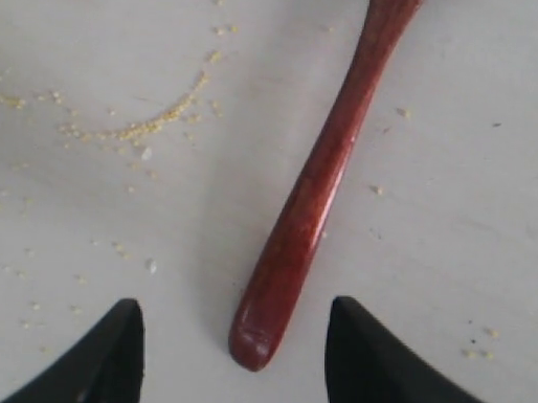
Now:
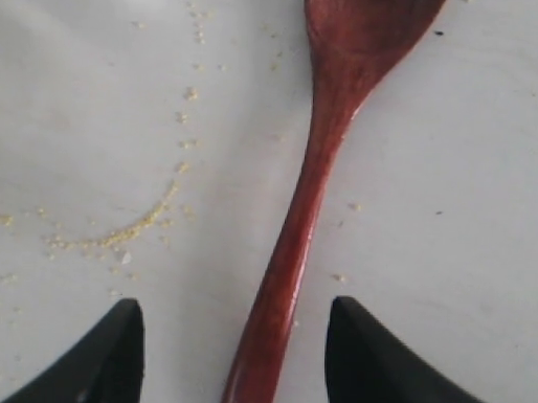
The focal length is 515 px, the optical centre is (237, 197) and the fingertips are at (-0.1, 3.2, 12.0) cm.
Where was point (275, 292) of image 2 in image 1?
[308, 200]
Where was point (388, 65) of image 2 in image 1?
out of view
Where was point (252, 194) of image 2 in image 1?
[290, 93]
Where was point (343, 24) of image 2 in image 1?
out of view
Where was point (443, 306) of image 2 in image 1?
[487, 227]
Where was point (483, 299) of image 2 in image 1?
[531, 223]
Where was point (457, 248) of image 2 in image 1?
[512, 166]
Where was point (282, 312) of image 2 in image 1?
[313, 219]
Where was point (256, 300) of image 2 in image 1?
[284, 209]
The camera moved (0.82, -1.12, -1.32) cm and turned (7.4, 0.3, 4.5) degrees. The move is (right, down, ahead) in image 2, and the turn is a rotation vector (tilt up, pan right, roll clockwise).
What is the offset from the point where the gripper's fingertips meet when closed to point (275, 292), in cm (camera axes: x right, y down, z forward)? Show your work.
Match in image 1: (308, 200)
Lens distortion: small
Corrected for the turn = (308, 200) rotated by (-7.4, -0.3, -4.5) degrees = (308, 261)
Shift in x = 308 - 275 = 33 px
Pixels from centre = 308 - 237 = 71 px
Depth = (focal length · move right - pixels from centre · move ahead) / shift = (515 · 0.82 - 71 · (-1.32)) / 33 = (422.3 - (-93.72)) / 33 = 516.02 / 33 = 15.6 cm
Right of the camera = (x - centre x) · depth / focal length = (275 - 237) · 15.6 / 515 = 1.2 cm
Down from the camera = (y - centre y) · depth / focal length = (292 - 197) · 15.6 / 515 = 2.9 cm
From the fingertips = (right, down, depth) - fingertips = (1.2, 2.9, 15.6) - (-0.1, 3.2, 12.0) = (1.3, -0.3, 3.6) cm
Is that point where the fingertips would close? no
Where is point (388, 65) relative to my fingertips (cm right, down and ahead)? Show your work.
Match in image 1: out of view, so can't triangulate
Estimated depth ≈ 15.3 cm
Right of the camera = (x - centre x) · depth / focal length = (388 - 237) · 15.3 / 515 = 4.5 cm
Down from the camera = (y - centre y) · depth / focal length = (65 - 197) · 15.3 / 515 = -3.9 cm
From the fingertips = (right, down, depth) - fingertips = (4.5, -3.9, 15.3) - (-0.1, 3.2, 12.0) = (4.6, -7.1, 3.3) cm
Is that point where the fingertips would close? no
